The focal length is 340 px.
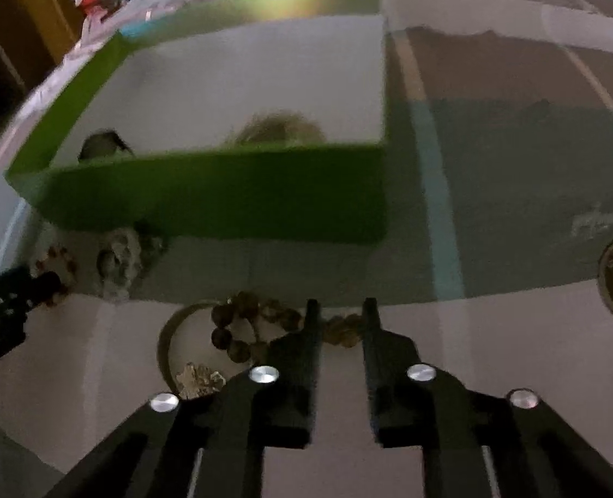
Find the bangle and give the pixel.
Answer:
(174, 350)

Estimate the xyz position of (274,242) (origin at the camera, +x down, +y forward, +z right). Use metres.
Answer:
(-0.004, 0.194, -0.018)

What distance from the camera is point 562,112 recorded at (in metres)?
0.203

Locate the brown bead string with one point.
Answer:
(261, 322)

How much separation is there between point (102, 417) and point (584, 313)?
288mm

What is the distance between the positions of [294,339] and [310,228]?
0.089 metres

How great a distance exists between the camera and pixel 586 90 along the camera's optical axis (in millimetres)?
212

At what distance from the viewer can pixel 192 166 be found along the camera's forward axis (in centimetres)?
13.9

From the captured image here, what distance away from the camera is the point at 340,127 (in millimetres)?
225

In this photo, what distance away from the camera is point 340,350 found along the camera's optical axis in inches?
6.28

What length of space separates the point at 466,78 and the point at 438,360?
23.1 centimetres

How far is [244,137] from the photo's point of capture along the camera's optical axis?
0.597 feet

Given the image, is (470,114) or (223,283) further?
(470,114)

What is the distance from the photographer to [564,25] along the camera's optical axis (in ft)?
0.839

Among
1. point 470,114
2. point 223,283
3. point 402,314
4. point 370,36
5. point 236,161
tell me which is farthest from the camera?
point 370,36

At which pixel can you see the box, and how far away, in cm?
(218,192), 15.5 cm

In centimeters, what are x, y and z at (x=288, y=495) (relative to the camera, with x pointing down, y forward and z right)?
(11.8, 13.0, -1.2)

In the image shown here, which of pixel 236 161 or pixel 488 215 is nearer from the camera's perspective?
pixel 236 161

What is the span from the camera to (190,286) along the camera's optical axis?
0.626ft

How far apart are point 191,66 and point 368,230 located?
10.56 inches
